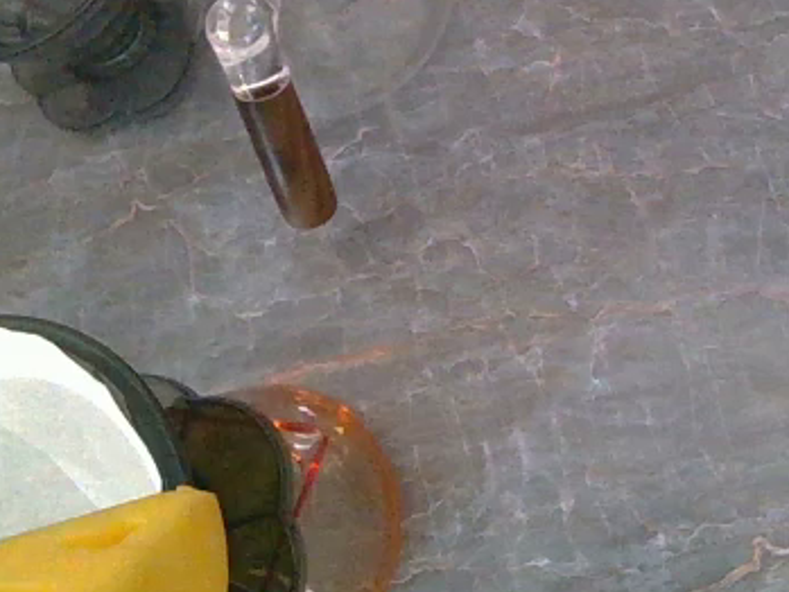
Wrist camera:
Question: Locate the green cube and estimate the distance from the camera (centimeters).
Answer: Green cube not found.

